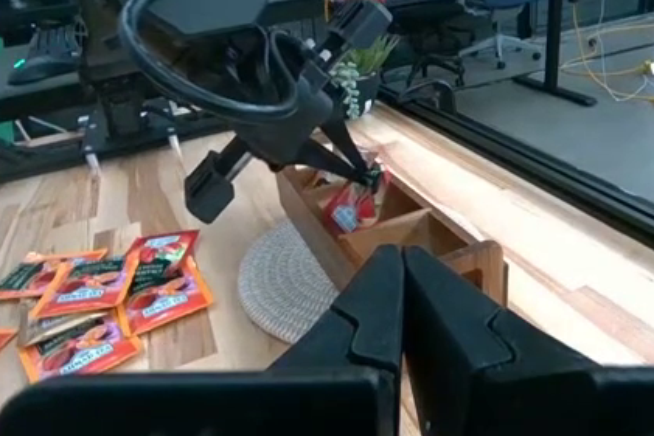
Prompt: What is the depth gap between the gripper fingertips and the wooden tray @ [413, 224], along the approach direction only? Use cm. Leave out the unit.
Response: 22

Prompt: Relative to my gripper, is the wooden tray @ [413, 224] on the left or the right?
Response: right

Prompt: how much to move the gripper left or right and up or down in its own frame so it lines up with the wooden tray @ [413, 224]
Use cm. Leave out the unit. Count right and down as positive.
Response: (3, 10)

